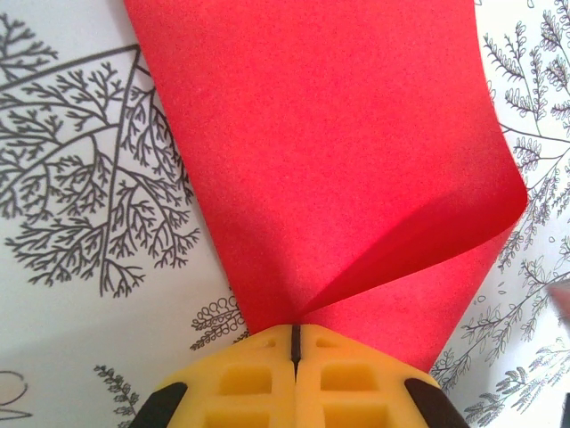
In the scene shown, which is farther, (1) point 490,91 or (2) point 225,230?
(1) point 490,91

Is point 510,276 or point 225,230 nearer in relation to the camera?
point 225,230

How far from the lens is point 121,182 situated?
6.6cm

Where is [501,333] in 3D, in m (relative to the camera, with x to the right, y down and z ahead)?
(0.093, 0.052, 0.150)

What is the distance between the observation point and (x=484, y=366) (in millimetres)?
150

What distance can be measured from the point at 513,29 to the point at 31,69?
132mm

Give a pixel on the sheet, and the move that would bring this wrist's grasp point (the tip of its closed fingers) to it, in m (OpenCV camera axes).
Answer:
(329, 160), offset (0.009, -0.048, -0.004)

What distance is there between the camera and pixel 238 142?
0.076 metres

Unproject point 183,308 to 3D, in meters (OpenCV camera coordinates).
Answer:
(-0.023, 0.021, 0.078)

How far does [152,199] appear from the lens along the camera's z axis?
6.9cm

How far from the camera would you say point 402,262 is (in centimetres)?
11.0

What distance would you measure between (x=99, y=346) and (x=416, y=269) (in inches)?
3.62

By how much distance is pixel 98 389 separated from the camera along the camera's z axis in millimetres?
72

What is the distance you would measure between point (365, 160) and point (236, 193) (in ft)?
0.126

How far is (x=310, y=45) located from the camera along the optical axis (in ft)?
0.261

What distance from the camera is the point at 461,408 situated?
148mm

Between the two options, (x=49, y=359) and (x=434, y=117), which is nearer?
(x=49, y=359)

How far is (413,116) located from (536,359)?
154 millimetres
